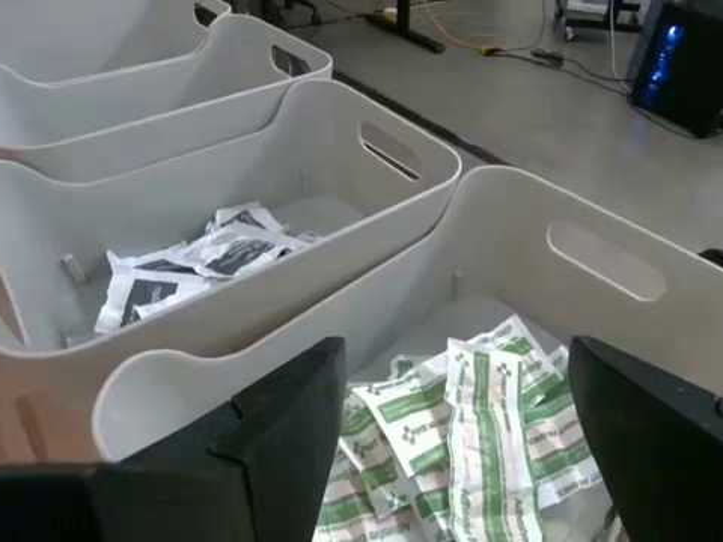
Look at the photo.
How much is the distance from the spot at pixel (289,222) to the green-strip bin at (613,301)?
Around 20cm, point to point.
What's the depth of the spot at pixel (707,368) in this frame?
Estimated at 18cm.
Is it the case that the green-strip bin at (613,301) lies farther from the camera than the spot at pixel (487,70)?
no
